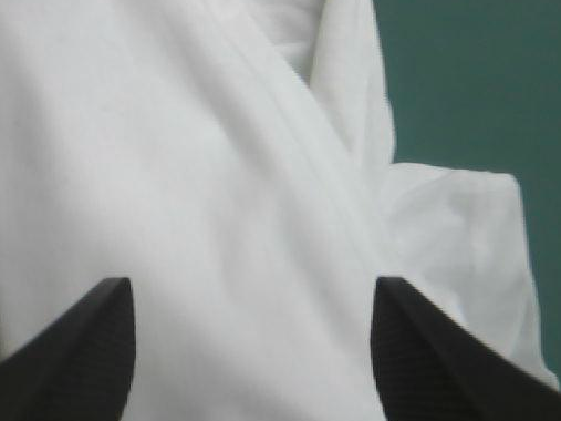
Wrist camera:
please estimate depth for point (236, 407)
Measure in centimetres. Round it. 20 cm
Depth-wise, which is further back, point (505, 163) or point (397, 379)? point (505, 163)
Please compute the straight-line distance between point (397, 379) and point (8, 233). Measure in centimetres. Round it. 16 cm
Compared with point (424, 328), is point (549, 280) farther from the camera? yes
